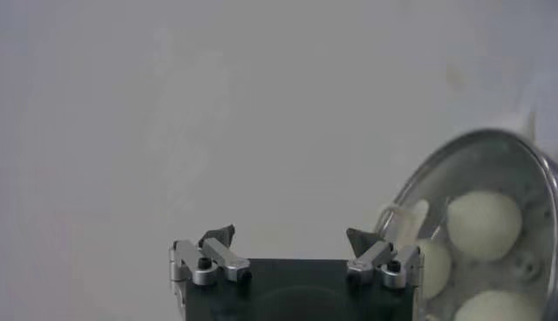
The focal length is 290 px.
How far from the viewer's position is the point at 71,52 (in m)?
0.598

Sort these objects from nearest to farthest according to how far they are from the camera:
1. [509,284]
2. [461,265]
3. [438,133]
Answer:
[509,284]
[461,265]
[438,133]

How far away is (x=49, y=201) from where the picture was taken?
602 millimetres

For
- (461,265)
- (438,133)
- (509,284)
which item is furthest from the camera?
(438,133)

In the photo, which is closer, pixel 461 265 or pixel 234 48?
pixel 461 265

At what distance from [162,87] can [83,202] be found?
0.301 metres

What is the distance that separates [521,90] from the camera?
58.3 centimetres

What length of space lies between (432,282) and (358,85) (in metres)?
0.385

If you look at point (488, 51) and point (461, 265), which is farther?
point (488, 51)

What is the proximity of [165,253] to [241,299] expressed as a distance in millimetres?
525

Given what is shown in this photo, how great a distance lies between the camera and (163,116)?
611 millimetres

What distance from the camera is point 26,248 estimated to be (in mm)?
609

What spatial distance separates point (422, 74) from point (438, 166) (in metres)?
0.300

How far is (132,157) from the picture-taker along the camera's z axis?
2.002ft

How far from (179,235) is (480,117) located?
2.191ft

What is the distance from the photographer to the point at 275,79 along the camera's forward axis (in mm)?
607

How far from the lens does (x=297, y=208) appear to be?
59.2cm

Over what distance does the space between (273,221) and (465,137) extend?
1.254 feet

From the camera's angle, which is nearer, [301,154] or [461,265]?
[461,265]

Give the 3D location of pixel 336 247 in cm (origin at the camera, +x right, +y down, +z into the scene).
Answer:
(11.5, 17.4, 58.3)

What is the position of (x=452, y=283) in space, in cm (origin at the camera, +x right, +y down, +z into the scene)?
(20.7, 14.6, 34.3)

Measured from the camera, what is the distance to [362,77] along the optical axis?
0.586 metres

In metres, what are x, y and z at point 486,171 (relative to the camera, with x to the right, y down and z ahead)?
(0.232, 0.011, 0.320)
